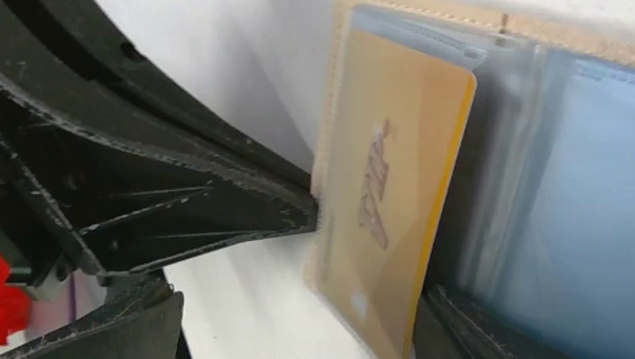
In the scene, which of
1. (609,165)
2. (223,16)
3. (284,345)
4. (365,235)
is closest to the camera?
(609,165)

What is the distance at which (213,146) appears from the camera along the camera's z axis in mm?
181

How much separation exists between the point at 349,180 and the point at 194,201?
5.6cm

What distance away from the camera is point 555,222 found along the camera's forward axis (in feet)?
0.387

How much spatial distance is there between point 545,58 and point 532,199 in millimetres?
30

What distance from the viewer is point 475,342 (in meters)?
0.101

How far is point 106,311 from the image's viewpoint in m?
0.114

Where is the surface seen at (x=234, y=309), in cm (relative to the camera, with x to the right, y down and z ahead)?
(-3.9, 6.1, 26.0)

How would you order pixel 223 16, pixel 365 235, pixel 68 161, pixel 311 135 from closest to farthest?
pixel 365 235 < pixel 68 161 < pixel 311 135 < pixel 223 16

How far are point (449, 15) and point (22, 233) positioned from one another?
150 mm

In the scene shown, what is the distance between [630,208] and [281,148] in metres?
0.137

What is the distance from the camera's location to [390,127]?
0.482ft

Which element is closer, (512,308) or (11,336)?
(512,308)

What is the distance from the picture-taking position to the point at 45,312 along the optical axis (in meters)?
0.638

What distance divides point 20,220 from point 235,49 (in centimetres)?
11.3

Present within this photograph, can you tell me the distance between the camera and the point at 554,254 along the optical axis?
0.118 meters

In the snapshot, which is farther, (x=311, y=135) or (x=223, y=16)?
(x=223, y=16)

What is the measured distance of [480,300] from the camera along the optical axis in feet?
0.435

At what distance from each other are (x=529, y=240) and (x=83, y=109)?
4.93 inches

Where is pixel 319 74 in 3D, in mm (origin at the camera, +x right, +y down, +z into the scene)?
(1, -36, 199)

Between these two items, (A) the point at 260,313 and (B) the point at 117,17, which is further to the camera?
(B) the point at 117,17

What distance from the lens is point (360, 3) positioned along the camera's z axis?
17.9cm

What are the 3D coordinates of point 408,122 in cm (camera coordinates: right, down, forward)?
(2.2, -1.4, 14.0)
